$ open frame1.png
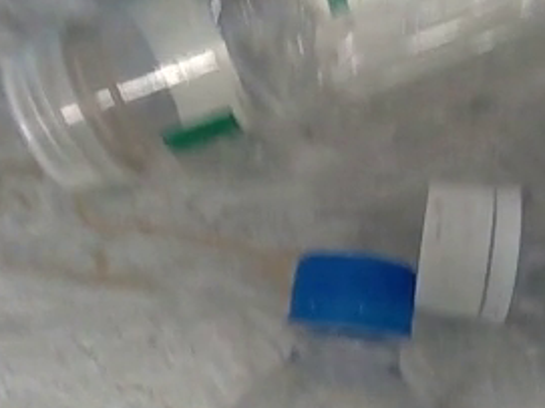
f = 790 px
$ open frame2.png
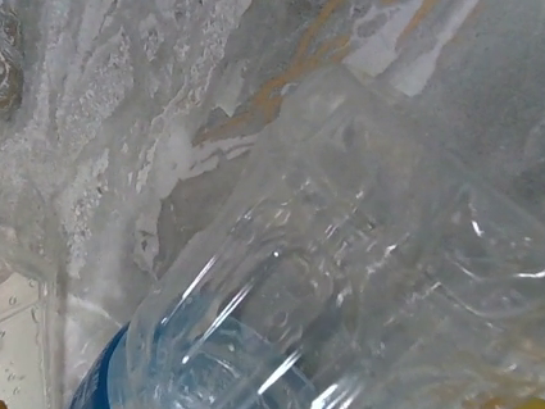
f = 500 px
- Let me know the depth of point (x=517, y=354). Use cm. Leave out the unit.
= 11.2
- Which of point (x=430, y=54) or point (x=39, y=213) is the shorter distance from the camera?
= point (x=430, y=54)
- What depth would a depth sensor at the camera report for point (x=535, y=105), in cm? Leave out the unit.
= 10.7
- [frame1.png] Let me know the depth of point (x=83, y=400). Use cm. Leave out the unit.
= 22.3
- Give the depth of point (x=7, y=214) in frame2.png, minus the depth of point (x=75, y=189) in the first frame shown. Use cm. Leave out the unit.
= -6.1
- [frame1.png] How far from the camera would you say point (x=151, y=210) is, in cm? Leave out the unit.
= 23.0
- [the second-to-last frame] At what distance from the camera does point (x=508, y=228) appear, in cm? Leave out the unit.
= 16.4
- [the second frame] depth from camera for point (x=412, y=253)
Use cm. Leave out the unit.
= 11.6
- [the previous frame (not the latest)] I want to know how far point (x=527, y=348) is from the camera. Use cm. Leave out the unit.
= 20.4
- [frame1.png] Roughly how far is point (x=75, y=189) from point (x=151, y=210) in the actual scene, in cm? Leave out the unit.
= 2.4
